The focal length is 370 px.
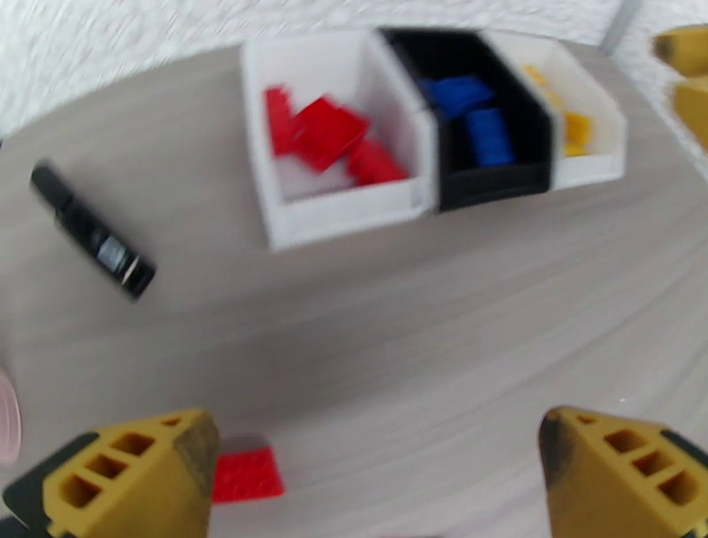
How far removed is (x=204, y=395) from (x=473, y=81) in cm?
35.5

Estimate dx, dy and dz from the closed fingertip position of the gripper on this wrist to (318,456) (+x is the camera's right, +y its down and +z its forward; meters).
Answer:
(-0.037, 0.079, 0.118)

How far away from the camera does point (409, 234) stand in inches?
11.39

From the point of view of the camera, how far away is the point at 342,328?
25.0 centimetres

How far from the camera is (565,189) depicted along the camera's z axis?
338mm

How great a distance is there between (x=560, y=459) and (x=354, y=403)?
16.8 centimetres

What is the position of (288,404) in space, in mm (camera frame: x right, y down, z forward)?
(-55, 96, 221)

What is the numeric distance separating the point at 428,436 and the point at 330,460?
67mm

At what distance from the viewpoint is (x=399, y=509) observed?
19.7cm

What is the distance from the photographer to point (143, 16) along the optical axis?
12.18 inches

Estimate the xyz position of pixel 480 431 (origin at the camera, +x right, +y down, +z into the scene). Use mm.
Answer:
(75, 121, 227)

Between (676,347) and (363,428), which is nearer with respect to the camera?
(363,428)

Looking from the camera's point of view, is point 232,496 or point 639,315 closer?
point 232,496

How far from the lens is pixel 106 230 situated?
0.213 meters

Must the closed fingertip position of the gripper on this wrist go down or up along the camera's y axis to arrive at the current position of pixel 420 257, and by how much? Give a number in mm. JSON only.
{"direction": "up", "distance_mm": 48}

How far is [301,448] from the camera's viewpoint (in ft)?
0.687

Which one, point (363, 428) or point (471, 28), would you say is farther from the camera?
point (471, 28)

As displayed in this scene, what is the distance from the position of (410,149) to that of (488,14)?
43.1cm

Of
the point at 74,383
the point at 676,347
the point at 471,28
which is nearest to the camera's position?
the point at 74,383

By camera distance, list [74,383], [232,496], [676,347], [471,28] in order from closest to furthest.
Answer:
[232,496]
[74,383]
[676,347]
[471,28]

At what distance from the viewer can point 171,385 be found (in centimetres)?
21.3

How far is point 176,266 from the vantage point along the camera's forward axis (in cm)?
25.2

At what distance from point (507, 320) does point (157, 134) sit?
1.198ft

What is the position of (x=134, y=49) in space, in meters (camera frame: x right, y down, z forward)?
(-0.317, -0.276, 0.346)

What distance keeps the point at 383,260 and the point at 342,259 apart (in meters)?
0.031

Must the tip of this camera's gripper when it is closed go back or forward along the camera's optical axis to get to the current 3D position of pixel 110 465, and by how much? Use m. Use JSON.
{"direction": "back", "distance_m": 0.036}

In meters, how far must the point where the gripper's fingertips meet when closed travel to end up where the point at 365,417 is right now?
0.145
